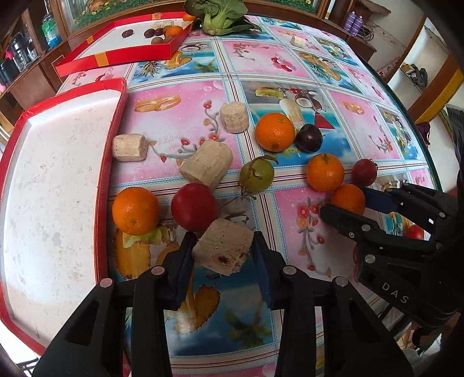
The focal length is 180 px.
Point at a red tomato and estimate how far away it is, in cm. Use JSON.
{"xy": [194, 208], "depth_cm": 10.9}
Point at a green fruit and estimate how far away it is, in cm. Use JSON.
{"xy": [257, 173], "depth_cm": 12.4}
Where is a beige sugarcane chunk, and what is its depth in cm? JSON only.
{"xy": [221, 250], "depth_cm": 9.4}
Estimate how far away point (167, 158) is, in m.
0.150
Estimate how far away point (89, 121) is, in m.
0.154
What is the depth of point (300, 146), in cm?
15.7
